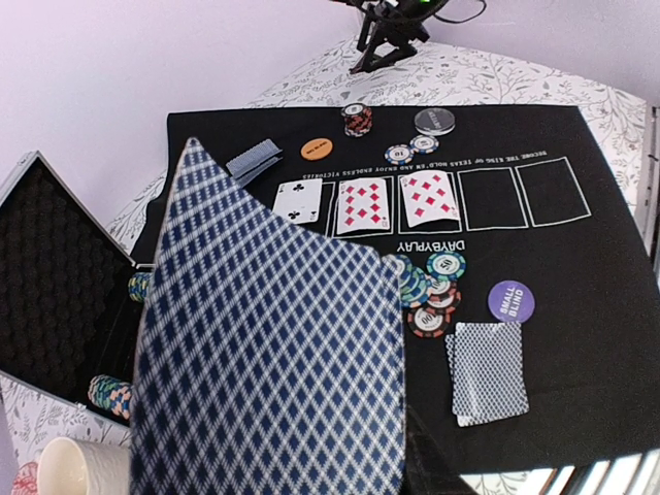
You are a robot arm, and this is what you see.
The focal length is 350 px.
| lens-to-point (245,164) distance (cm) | 53.1 |
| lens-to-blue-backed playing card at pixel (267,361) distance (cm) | 6.5 |
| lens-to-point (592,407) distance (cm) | 21.4 |
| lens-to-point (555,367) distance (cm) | 24.7 |
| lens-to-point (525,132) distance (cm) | 41.7 |
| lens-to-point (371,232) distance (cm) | 39.3 |
